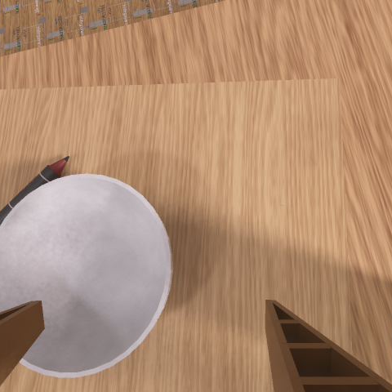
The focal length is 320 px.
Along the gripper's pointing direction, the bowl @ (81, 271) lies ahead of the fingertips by 14.9cm.
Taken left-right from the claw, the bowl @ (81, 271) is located 9.7cm left.
